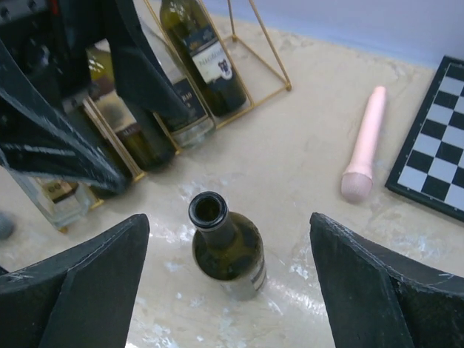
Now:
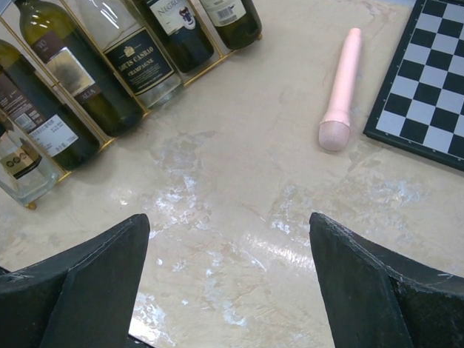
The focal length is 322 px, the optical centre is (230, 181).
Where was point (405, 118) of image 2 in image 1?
[427, 174]
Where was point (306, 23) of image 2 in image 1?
[334, 78]
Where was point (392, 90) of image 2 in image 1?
[415, 147]
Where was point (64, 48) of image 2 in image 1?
[113, 90]
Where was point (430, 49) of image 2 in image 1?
[452, 111]
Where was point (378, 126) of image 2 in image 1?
[400, 181]
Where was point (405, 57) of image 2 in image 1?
[428, 116]
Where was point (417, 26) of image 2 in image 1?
[440, 88]
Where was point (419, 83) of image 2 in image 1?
[441, 142]
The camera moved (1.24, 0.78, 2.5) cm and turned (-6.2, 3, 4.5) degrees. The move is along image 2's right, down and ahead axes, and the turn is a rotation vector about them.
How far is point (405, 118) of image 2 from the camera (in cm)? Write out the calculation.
In image 1: (427, 174)
Lens distortion: small
Without the rotation = (427, 174) rotated by (6.2, -3, -4.5) degrees = (404, 125)
Shift in y = 125 - 118 = 7 px, too small to triangulate
Depth ≈ 49.6 cm
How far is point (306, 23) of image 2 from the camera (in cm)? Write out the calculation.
In image 1: (334, 78)
Lens distortion: small
Without the rotation = (334, 78) rotated by (6.2, -3, -4.5) degrees = (310, 32)
Shift in y = 32 - 23 = 9 px, too small to triangulate
Depth ≈ 60.3 cm
